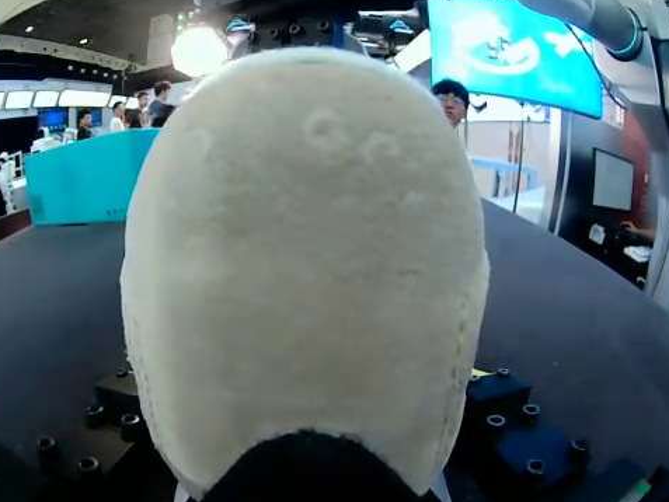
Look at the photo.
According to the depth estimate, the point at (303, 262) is 0.04 m from the camera.
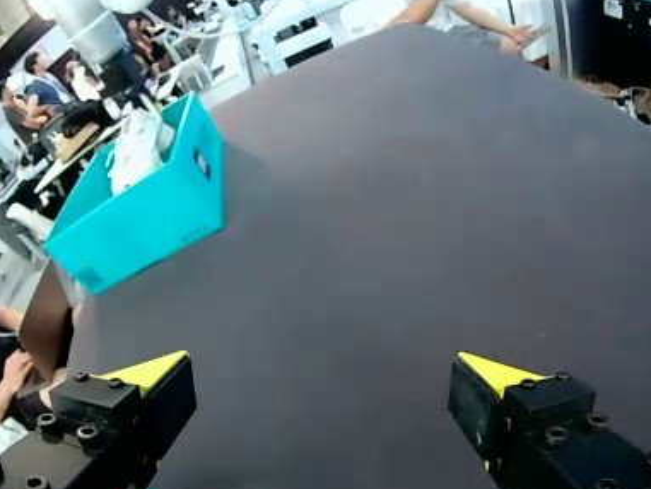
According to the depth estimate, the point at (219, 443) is 0.31 m from the camera.
